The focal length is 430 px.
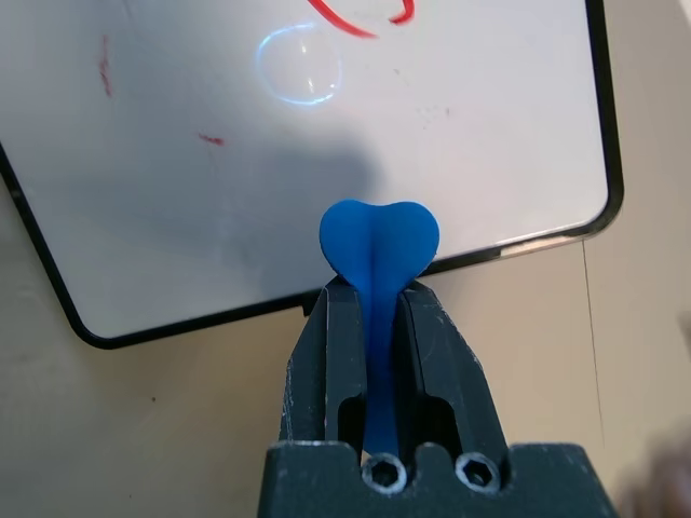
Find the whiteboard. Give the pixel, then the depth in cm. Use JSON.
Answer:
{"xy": [325, 141], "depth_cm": 14.4}

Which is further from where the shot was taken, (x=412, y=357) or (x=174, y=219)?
(x=174, y=219)

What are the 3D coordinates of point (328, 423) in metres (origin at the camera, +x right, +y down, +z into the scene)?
(-0.002, 0.028, 0.072)

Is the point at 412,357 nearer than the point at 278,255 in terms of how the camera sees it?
Yes

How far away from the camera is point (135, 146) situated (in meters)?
0.147

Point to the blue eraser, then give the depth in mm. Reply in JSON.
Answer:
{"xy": [379, 243], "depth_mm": 110}

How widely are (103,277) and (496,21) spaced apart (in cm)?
16.1

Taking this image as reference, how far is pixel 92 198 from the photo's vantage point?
15.1 cm

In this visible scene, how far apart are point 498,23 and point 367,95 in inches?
1.80

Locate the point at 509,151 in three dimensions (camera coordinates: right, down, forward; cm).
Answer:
(5.6, -3.5, 13.9)

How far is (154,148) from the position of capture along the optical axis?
5.80 inches

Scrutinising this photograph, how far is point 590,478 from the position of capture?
0.198ft

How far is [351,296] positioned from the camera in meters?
0.103

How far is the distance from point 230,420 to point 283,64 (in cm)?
14.2

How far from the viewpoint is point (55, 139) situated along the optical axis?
146 mm

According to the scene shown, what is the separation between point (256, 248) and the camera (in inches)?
6.10

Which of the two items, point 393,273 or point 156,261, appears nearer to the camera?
point 393,273

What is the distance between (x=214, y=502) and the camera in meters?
0.177

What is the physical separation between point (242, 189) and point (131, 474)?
0.117 m
